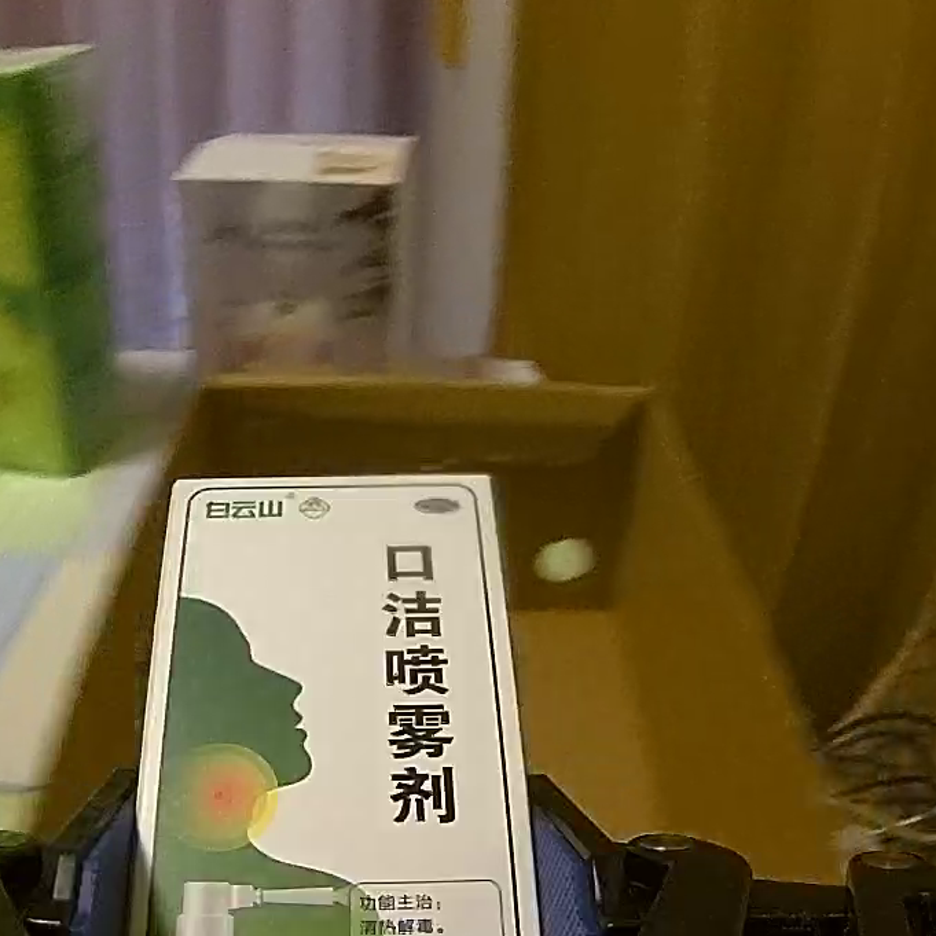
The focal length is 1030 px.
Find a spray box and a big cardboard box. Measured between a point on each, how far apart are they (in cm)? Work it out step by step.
Spray box: pixel (336, 898), depth ≈ 12.0 cm
Big cardboard box: pixel (649, 675), depth ≈ 45.3 cm
Offset across the image ≈ 14.6 cm
Depth offset = 45.3 - 12.0 = 33.3 cm
Straight-line distance = √(offset across the image² + depth offset²) = √(14.6² + 33.3²) = 36.4 cm
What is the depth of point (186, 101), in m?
1.439
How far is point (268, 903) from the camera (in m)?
0.119
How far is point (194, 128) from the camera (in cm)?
146.2
